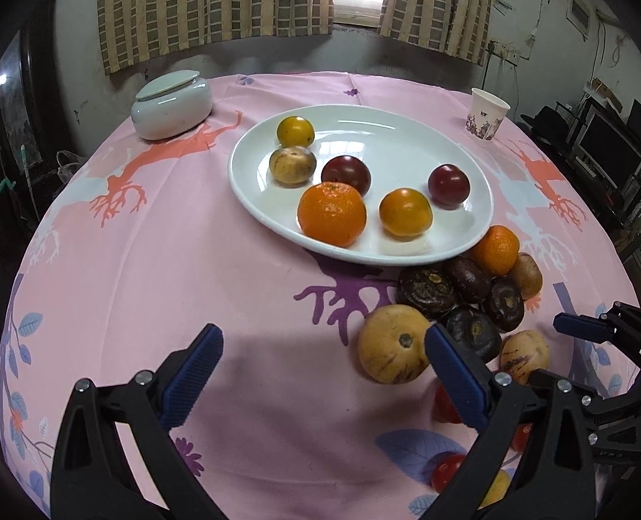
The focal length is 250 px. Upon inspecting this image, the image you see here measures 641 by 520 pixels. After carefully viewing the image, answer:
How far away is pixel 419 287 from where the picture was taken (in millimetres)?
147

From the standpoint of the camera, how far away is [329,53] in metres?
0.729

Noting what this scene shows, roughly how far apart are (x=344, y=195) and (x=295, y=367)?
11.2cm

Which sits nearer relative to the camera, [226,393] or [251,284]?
[226,393]

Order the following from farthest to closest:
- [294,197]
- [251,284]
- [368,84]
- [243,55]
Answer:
[243,55] → [368,84] → [294,197] → [251,284]

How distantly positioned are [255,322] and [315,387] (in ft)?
0.183

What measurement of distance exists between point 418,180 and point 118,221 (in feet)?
1.045

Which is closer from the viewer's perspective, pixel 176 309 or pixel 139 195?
pixel 176 309

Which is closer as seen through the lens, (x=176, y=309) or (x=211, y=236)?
(x=176, y=309)

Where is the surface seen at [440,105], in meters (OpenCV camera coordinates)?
(0.245, -0.315, 0.400)

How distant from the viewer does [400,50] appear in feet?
2.332

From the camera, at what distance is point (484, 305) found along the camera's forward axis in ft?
0.513

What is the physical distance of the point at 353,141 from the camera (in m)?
0.278

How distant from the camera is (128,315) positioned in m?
0.145

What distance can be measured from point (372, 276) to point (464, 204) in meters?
0.128

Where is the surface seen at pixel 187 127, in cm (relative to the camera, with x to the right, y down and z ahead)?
(-19.9, -19.7, 30.0)

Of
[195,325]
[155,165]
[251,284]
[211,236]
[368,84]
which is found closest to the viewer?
[195,325]

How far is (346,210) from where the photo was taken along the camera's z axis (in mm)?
157

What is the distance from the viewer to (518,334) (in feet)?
0.432

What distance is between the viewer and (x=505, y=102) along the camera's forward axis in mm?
826

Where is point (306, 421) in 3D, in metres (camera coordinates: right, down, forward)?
(-0.008, 0.093, 0.122)

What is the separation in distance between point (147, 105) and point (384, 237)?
14.26 inches

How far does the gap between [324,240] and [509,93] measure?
141.2 cm
